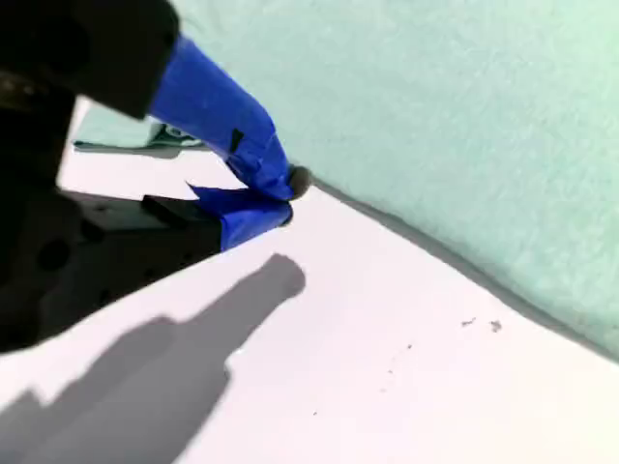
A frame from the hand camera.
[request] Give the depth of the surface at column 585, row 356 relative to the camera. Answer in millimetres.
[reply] 117
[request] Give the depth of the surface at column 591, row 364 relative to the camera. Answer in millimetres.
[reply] 115
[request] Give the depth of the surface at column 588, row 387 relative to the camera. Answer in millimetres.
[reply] 113
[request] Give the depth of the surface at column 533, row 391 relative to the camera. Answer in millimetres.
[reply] 114
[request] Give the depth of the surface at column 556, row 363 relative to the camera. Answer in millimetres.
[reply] 117
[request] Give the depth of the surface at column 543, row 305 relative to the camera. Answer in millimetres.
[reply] 128
